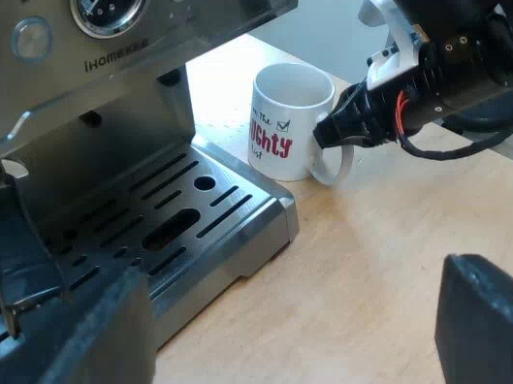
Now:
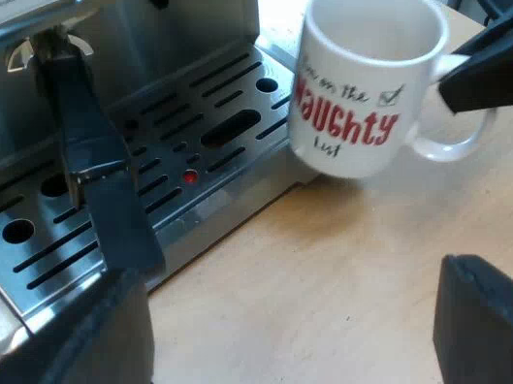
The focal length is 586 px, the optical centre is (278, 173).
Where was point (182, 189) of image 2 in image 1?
hidden
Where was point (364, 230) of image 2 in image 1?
[308, 317]
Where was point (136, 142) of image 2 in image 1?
[75, 251]
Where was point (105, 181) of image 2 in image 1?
[39, 311]
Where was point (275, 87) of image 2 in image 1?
[213, 185]
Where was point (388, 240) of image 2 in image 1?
[332, 326]
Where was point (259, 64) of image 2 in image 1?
[196, 163]
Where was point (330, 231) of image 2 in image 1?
[275, 322]
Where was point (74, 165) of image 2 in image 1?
[8, 297]
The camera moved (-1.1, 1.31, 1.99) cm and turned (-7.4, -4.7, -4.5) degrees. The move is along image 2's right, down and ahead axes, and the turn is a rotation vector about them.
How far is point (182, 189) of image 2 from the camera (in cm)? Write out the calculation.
Match in image 1: hidden, so can't triangulate
Depth by eye: about 40.9 cm
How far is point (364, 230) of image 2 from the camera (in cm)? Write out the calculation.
Match in image 1: (308, 317)
Lens distortion: small
Without the rotation = (308, 317) rotated by (7.4, 4.7, 4.5) degrees = (347, 243)
Parallax in x = 347 - 364 = -17 px
Pixels from centre = 347 - 278 = 69 px
Depth = (focal length * move right - pixels from centre * move ahead) / parallax = (586 * (-1.1) - 69 * 1.99) / (-17) = (-644.6 - 137.31) / (-17) = -781.91 / (-17) = 46.0 cm
